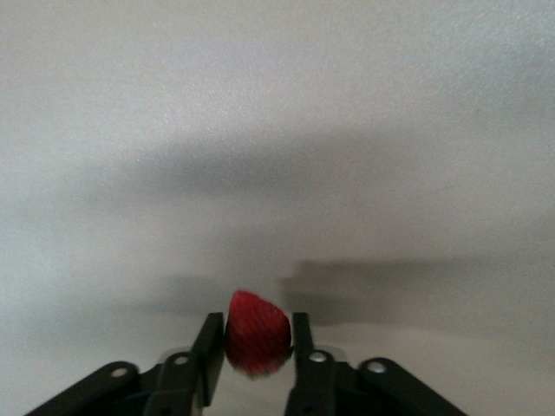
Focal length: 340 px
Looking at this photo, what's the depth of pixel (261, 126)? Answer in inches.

6.4 inches from the camera.

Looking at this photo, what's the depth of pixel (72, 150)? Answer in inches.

8.1 inches from the camera.

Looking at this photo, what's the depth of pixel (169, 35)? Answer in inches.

6.5 inches from the camera.

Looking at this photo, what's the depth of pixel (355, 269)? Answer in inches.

6.6 inches from the camera.

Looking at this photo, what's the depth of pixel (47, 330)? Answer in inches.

10.4 inches from the camera.

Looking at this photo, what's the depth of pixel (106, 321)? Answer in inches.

9.5 inches from the camera.

